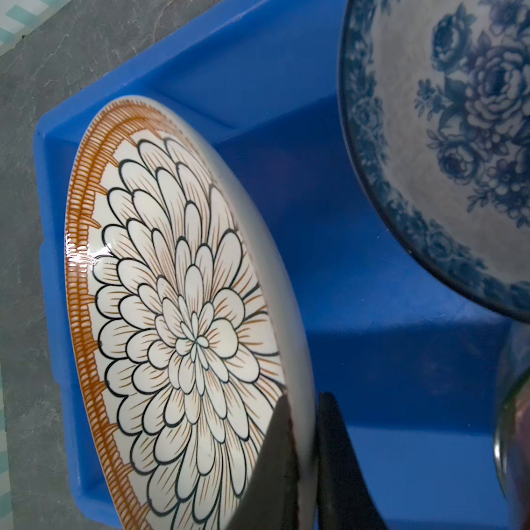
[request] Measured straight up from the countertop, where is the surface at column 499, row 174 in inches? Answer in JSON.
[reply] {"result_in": 3}
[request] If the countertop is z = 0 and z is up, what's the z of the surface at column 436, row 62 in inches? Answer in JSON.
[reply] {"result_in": 4}
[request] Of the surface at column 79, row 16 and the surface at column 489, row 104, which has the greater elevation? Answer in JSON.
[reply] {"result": "surface at column 489, row 104"}
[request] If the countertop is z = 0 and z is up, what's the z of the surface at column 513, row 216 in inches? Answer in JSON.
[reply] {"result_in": 4}
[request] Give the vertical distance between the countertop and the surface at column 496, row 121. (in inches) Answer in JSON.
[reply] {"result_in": 3}
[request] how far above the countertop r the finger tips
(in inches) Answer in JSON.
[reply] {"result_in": 5}
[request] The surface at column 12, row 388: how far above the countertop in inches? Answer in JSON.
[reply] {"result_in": 0}
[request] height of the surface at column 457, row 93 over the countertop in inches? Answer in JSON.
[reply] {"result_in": 4}
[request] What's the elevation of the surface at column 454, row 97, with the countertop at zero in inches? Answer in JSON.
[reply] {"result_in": 4}
